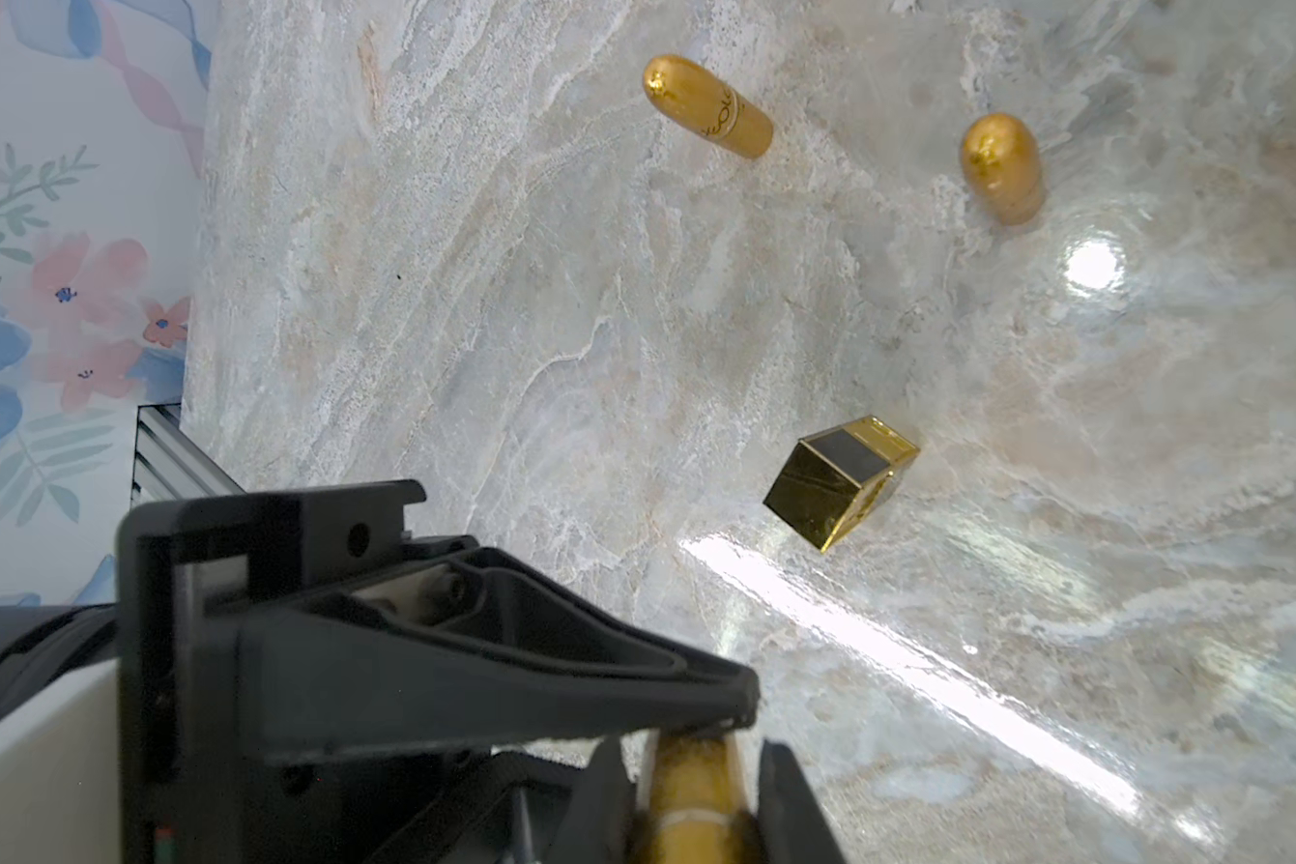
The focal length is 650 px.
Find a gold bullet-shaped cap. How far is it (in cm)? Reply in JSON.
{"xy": [997, 144], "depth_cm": 15.7}
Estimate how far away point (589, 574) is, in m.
0.329
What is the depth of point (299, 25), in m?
0.423
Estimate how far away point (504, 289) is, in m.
0.345
